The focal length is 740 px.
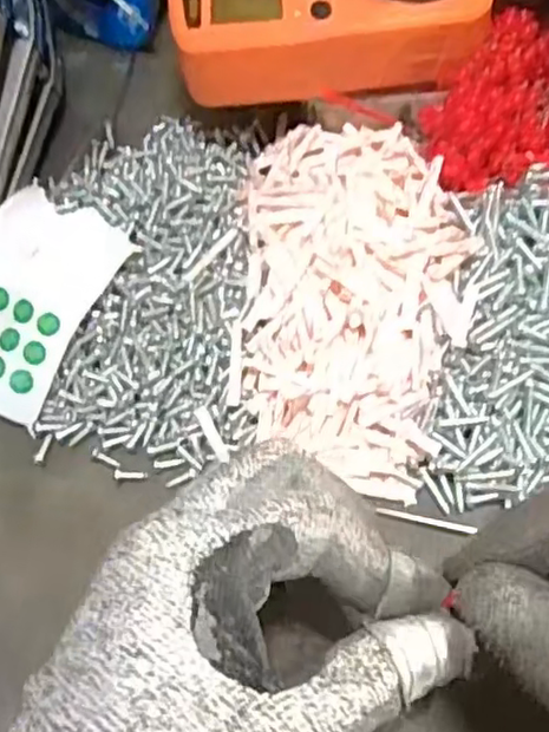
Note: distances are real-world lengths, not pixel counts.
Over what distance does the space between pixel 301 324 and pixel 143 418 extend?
76mm

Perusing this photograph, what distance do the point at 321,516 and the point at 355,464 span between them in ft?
0.382

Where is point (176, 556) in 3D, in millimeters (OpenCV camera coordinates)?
(-22, 42, 160)

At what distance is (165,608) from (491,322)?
194 mm

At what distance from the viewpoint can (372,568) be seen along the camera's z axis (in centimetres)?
17.9

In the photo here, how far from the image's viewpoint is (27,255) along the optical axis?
0.324m

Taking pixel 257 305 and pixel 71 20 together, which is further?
pixel 71 20

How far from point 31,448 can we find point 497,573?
0.208 m

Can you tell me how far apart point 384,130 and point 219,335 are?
4.88 inches

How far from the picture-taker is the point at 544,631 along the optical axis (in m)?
0.169

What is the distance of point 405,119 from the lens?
35.2 cm

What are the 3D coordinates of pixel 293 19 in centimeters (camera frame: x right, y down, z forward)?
(0.8, -13.4, 32.0)

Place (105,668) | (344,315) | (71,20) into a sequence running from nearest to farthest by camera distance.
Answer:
(105,668), (344,315), (71,20)

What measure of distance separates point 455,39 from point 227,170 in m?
0.109

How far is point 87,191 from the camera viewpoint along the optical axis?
34.7 centimetres

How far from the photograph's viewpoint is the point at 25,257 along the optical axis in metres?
0.324

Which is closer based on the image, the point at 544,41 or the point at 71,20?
the point at 544,41

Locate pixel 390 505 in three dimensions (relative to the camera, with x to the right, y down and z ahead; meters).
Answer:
(0.047, 0.057, 0.293)

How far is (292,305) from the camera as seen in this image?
307 mm

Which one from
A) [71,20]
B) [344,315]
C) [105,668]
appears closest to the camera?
[105,668]

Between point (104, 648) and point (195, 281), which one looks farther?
point (195, 281)

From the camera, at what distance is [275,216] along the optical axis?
1.071ft

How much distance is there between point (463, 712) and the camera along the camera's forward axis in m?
0.258
